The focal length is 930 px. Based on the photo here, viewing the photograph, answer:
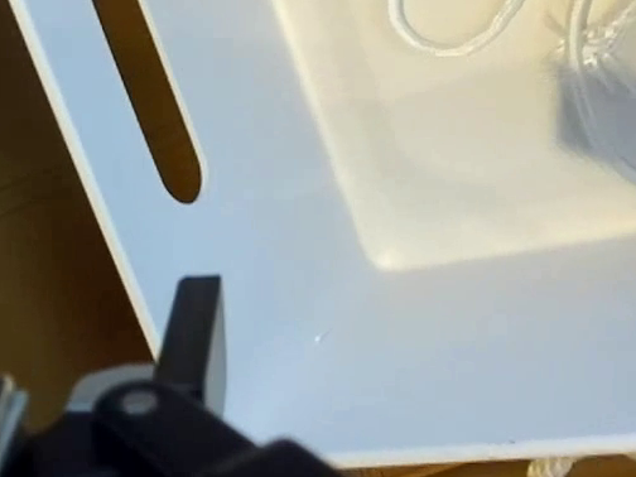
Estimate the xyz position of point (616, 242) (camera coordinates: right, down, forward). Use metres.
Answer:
(0.131, 0.002, 0.406)

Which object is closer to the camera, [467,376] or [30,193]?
[467,376]

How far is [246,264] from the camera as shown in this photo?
0.399m

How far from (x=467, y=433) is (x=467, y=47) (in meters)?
0.180

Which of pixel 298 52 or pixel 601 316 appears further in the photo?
pixel 298 52

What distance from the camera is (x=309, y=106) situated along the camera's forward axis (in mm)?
445

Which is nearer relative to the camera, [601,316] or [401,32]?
[601,316]

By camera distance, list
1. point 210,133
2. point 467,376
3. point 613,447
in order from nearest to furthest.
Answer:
point 613,447, point 467,376, point 210,133

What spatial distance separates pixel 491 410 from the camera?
308 mm

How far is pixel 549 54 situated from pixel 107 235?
19.9 cm

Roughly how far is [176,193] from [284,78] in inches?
3.82

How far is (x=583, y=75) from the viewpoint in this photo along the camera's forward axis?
15.22 inches

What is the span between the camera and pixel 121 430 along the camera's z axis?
108 millimetres

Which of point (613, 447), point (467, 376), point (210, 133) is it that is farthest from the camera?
point (210, 133)

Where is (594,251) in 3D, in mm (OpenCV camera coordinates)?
(121, 6, 405)

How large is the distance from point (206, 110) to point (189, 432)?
0.988 ft

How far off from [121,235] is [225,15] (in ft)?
0.427

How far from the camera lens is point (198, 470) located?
10.0cm

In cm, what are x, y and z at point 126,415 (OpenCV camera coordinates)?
(-2.3, 2.1, 11.1)

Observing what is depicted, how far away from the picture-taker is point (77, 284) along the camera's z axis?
40.5 centimetres

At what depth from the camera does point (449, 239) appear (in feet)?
1.445

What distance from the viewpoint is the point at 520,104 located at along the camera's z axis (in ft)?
1.327

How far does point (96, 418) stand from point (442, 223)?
340 millimetres
